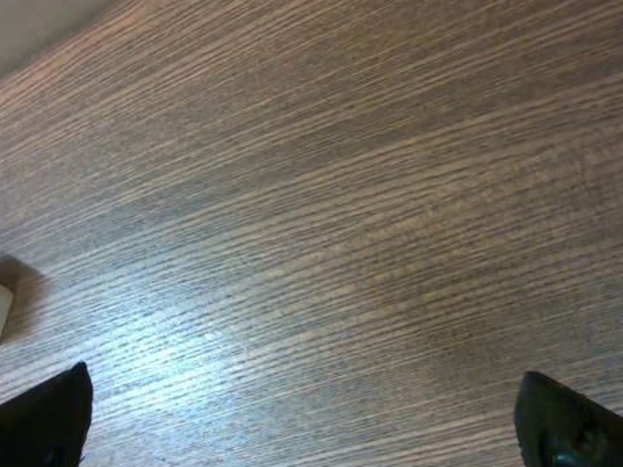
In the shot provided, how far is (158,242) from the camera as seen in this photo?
184 mm

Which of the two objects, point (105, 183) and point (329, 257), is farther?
point (105, 183)

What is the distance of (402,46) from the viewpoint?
163mm

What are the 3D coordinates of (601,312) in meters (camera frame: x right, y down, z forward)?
(0.094, 0.026, 0.143)

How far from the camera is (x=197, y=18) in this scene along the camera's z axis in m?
0.185

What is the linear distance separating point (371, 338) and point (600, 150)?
100 mm

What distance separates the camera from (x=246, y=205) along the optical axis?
17.5 centimetres

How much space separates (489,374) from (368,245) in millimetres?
60

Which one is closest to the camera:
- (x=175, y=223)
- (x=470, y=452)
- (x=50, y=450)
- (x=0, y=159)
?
(x=50, y=450)

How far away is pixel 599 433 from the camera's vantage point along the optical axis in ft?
0.230

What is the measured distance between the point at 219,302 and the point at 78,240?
0.074 metres

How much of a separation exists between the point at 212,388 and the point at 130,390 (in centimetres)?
3.8

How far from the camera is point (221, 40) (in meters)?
0.181

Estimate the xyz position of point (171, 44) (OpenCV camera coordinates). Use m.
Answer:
(-0.060, -0.082, 0.187)

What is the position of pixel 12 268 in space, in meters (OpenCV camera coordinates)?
(-0.140, 0.016, 0.203)

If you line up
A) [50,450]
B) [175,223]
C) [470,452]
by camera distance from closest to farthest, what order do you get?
[50,450] → [470,452] → [175,223]

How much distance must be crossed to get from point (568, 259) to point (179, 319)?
145mm

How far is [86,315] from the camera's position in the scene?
19.2cm

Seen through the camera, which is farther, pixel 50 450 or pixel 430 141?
pixel 430 141

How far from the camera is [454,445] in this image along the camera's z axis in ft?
0.497

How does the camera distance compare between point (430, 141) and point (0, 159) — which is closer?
point (430, 141)

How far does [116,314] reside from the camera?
0.188 meters

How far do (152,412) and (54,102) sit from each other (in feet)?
0.482
